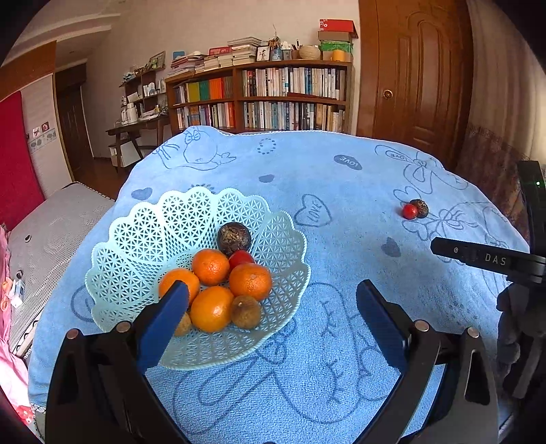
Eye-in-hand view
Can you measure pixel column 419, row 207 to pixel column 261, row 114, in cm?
approx. 141.7 centimeters

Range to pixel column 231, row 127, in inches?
approx. 62.2 inches

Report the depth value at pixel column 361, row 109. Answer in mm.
approx. 1249 millimeters

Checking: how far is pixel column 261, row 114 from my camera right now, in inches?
approx. 56.2 inches

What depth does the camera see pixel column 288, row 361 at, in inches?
approx. 5.8 inches

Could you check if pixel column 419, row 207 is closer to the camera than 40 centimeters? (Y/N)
Y

